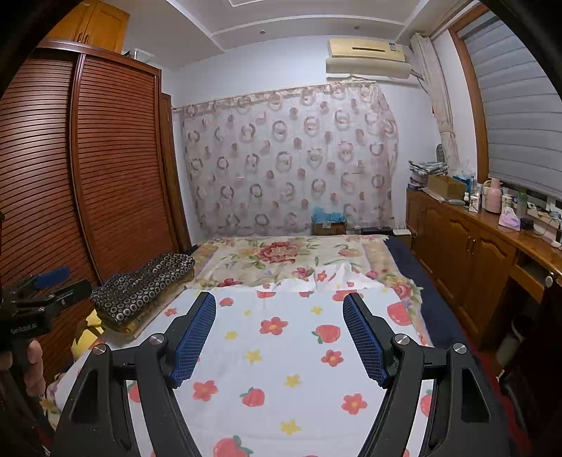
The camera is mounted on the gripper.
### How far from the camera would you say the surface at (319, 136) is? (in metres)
about 2.00 meters

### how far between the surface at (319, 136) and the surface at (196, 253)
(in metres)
about 1.58 meters

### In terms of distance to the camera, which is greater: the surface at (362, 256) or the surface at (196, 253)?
the surface at (196, 253)

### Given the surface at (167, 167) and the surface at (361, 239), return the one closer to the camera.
the surface at (167, 167)

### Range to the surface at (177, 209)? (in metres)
about 1.47 meters

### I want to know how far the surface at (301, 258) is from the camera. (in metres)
about 1.39 meters

